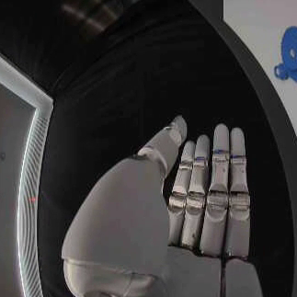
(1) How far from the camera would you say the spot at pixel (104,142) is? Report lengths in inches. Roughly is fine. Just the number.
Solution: 30
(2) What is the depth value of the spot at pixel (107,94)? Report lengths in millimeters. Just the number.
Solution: 880
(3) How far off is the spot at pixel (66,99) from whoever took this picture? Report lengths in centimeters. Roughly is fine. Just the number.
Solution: 121
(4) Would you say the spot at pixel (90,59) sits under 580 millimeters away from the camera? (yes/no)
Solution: No.
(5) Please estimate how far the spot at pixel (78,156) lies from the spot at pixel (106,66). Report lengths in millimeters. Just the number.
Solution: 630
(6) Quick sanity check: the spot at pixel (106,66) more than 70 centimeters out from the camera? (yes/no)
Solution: Yes.
